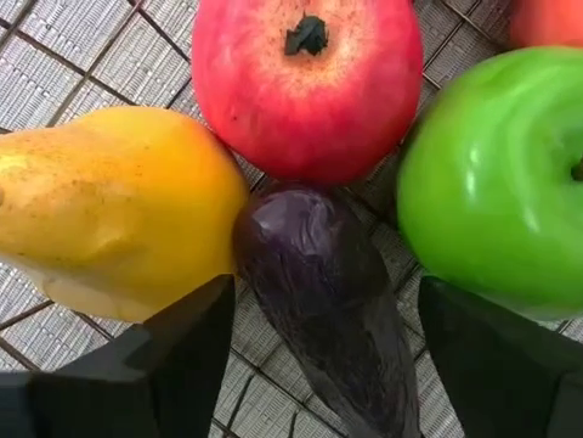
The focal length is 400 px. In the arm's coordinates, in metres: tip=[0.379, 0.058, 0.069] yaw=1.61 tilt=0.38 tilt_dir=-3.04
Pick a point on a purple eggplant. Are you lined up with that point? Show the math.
Purple eggplant: pixel (324, 292)
Going straight down, the gripper lands at: (328, 291)
Offset right in the image ≈ -0.001 m
Offset up in the image ≈ 0.001 m
Image right, in the arm's axes = (cos(yaw), sin(yaw)) = (cos(1.61), sin(1.61)) = (-0.039, 0.999)
Image up, in the arm's axes = (-sin(yaw), cos(yaw)) = (-0.999, -0.039)
Move = offset right × image right + offset up × image up = -0.001 × (-0.039, 0.999) + 0.001 × (-0.999, -0.039) = (-0.001, -0.001) m
Target = tip + move = (0.379, 0.058) + (-0.001, -0.001) = (0.378, 0.057) m
Distance to move = √((-0.001)² + (-0.001)²) = 0.001 m
Lined up (within 0.02 m)? 0.001 < 0.02, so yes
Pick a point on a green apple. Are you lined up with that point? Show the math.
Green apple: pixel (532, 170)
Going straight down, the gripper lands at: (328, 291)
Offset right in the image ≈ 0.045 m
Offset up in the image ≈ 0.030 m
Image right, in the arm's axes = (cos(yaw), sin(yaw)) = (cos(1.61), sin(1.61)) = (-0.039, 0.999)
Image up, in the arm's axes = (-sin(yaw), cos(yaw)) = (-0.999, -0.039)
Move = offset right × image right + offset up × image up = 0.045 × (-0.039, 0.999) + 0.030 × (-0.999, -0.039) = (-0.032, 0.044) m
Target = tip + move = (0.379, 0.058) + (-0.032, 0.044) = (0.347, 0.102) m
Distance to move = √((-0.032)² + 0.044²) = 0.054 m
Lined up (within 0.02 m)? 0.054 ≥ 0.02, so no
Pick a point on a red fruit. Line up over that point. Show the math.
Red fruit: pixel (307, 79)
Going straight down, the gripper lands at: (328, 291)
Offset right in the image ≈ -0.006 m
Offset up in the image ≈ 0.054 m
Image right, in the arm's axes = (cos(yaw), sin(yaw)) = (cos(1.61), sin(1.61)) = (-0.039, 0.999)
Image up, in the arm's axes = (-sin(yaw), cos(yaw)) = (-0.999, -0.039)
Move = offset right × image right + offset up × image up = -0.006 × (-0.039, 0.999) + 0.054 × (-0.999, -0.039) = (-0.054, -0.008) m
Target = tip + move = (0.379, 0.058) + (-0.054, -0.008) = (0.325, 0.050) m
Distance to move = √((-0.054)² + (-0.008)²) = 0.055 m
Lined up to begin with (within 0.02 m)? 0.055 ≥ 0.02, so no
